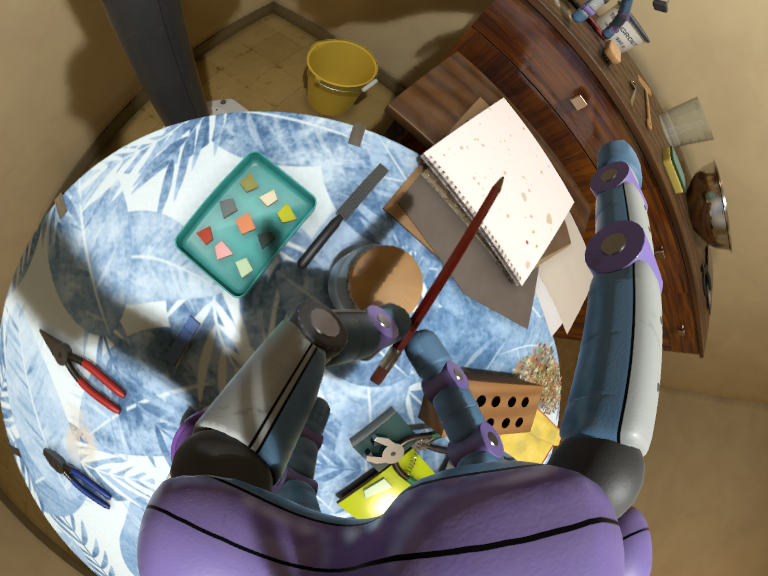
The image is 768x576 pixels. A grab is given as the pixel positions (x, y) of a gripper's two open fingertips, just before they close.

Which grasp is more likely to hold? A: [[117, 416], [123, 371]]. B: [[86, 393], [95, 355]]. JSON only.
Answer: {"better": "B", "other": "off_balance"}

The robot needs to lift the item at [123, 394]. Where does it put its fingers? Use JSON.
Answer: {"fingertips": [[79, 390], [85, 346]]}

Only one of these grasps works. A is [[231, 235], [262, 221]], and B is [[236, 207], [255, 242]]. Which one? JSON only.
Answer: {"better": "A", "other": "blocked"}

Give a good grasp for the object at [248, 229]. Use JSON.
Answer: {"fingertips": [[229, 232], [261, 216]]}

